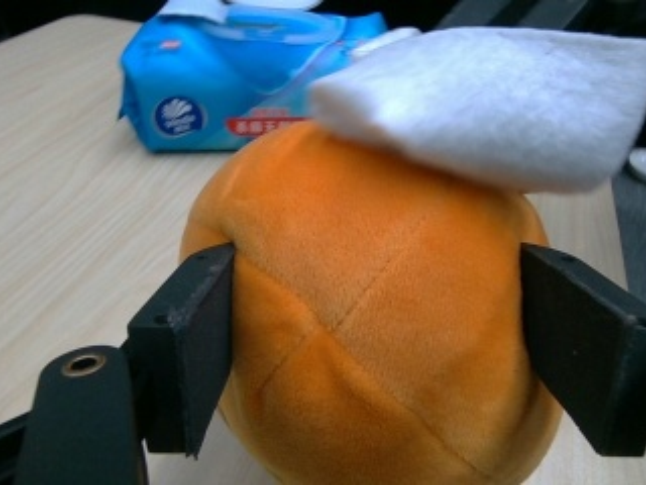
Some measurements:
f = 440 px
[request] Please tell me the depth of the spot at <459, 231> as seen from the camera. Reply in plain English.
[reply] 82mm.
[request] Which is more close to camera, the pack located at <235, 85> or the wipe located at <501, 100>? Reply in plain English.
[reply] The wipe is in front.
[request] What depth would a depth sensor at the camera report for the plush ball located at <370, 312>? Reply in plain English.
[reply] 76mm, roughly.
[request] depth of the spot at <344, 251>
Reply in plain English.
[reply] Estimated at 83mm.
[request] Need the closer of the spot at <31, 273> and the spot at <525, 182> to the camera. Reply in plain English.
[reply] The spot at <525, 182> is in front.
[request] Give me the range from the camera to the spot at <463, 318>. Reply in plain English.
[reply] Its depth is about 78mm.
